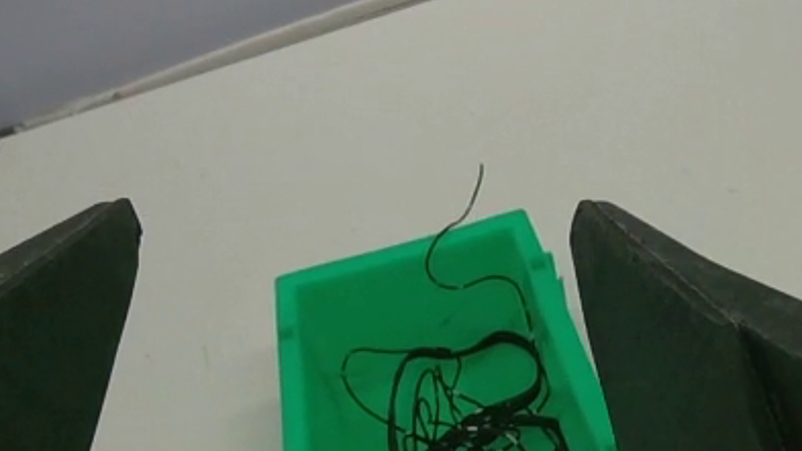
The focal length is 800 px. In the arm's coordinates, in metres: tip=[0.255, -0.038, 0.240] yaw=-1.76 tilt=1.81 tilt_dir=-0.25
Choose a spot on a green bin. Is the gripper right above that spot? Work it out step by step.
Green bin: at (401, 252)
Spot straight below the gripper: below the picture
Offset right in the picture ≈ -0.026 m
Offset up in the picture ≈ 0.143 m
Picture right, in the arm's axes = (cos(yaw), sin(yaw)) = (cos(-1.76), sin(-1.76)) = (-0.188, -0.982)
Picture up, in the arm's axes = (-sin(yaw), cos(yaw)) = (0.982, -0.188)
Move = offset right * picture right + offset up * picture up = -0.026 * (-0.188, -0.982) + 0.143 * (0.982, -0.188) = (0.145, -0.001) m
New position = tip + move = (0.255, -0.038) + (0.145, -0.001) = (0.400, -0.039) m
Distance to move = sqrt(0.145^2 + (-0.001)^2) = 0.145 m
Lined up (within 0.02 m)? 0.145 >= 0.02, so no
